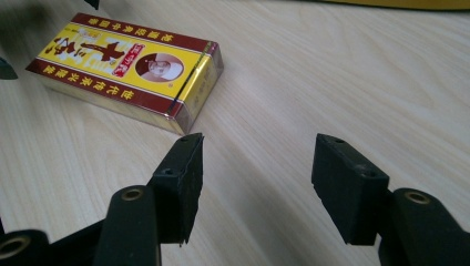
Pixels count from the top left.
the box at x=131, y=67 width across - 6 centimetres
